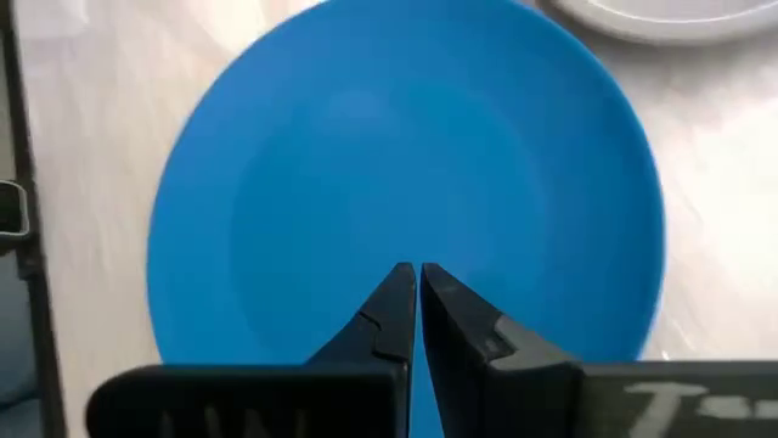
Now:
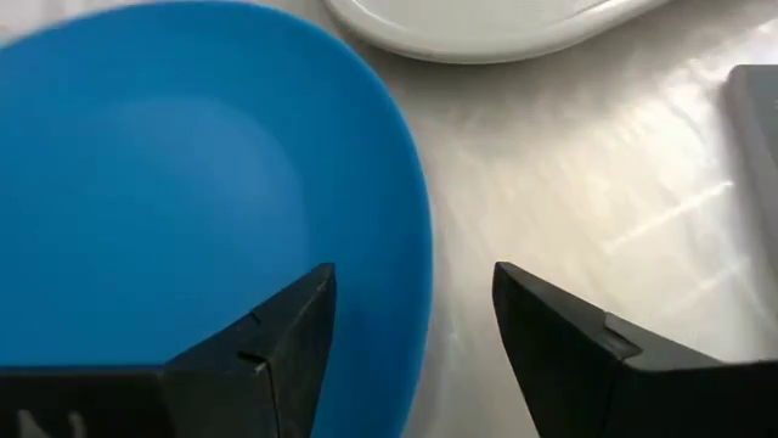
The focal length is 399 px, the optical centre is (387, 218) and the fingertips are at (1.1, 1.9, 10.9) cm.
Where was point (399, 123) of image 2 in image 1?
[632, 121]
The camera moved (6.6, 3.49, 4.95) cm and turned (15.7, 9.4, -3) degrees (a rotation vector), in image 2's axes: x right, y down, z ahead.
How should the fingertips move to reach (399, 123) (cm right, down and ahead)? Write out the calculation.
In image 1: (632, 121)
Lens distortion: small
Corrected for the turn = (632, 121) rotated by (-15.7, -9.4, 3) degrees = (546, 246)
Shift in x = 546 − 399 = 147 px
Pixels from centre = 546 − 387 = 159 px
Depth = (focal length × move right − pixels from centre × move ahead) ÷ shift = (399 × 6.6 − 159 × 4.95) ÷ 147 = (2633.4 − 787.05) ÷ 147 = 1846.35 ÷ 147 = 12.6 cm
Right of the camera = (x − centre x) × depth ÷ focal length = (399 − 387) × 12.6 ÷ 399 = 0.4 cm
Down from the camera = (y − centre y) × depth ÷ focal length = (123 − 218) × 12.6 ÷ 399 = -3.0 cm
Offset = (right, down, depth) − fingertips = (0.4, -3.0, 12.6) − (1.1, 1.9, 10.9) = (-0.7, -4.9, 1.7) cm
Would the fingertips close on that exact spot? no
